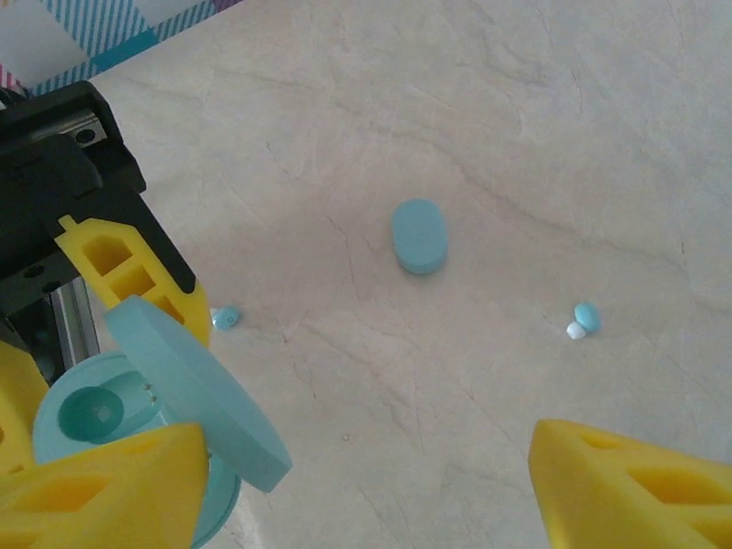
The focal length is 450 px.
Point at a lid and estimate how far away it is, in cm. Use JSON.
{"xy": [191, 382], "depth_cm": 9.8}
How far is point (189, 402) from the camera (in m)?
0.097
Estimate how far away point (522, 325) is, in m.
0.331
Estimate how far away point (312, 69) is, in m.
0.477
